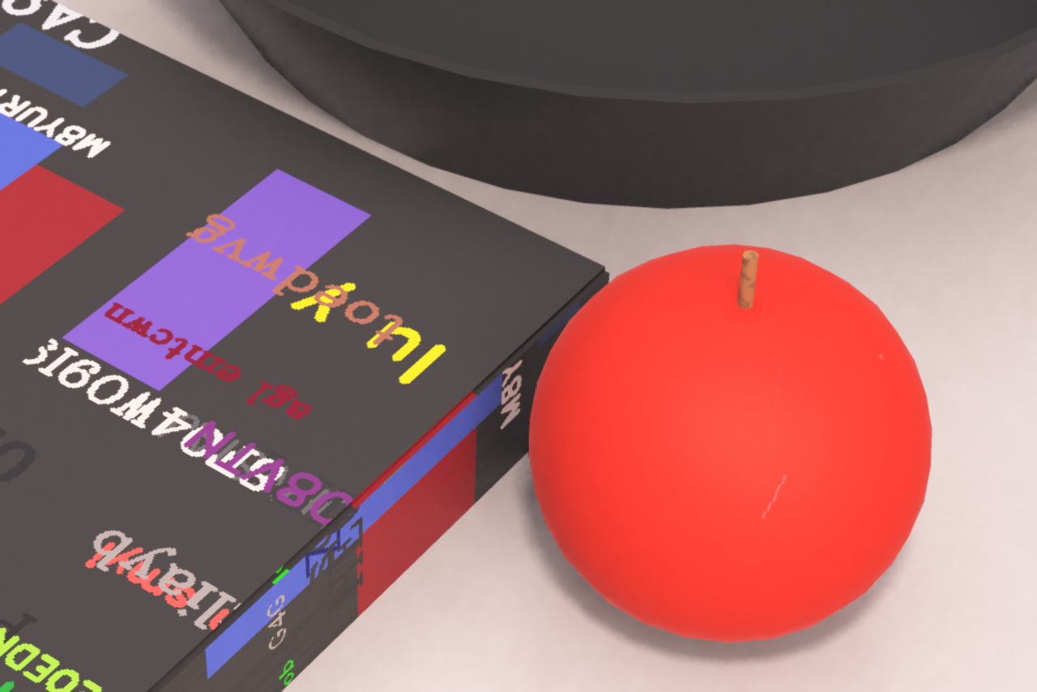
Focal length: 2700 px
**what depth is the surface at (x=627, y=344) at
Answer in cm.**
Approximately 42.9 centimetres.

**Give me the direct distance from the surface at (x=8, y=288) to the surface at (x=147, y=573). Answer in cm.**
Approximately 7.5 centimetres.

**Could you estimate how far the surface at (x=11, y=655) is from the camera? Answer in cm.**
Approximately 41.6 centimetres.

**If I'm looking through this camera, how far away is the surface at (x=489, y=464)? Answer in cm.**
Approximately 48.0 centimetres.

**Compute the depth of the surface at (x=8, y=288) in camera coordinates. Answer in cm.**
Approximately 47.9 centimetres.

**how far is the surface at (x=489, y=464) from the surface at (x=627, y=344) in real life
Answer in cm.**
Approximately 5.9 centimetres.

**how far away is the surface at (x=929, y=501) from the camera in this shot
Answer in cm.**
Approximately 48.6 centimetres.

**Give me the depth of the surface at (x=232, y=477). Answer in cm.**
Approximately 44.6 centimetres.

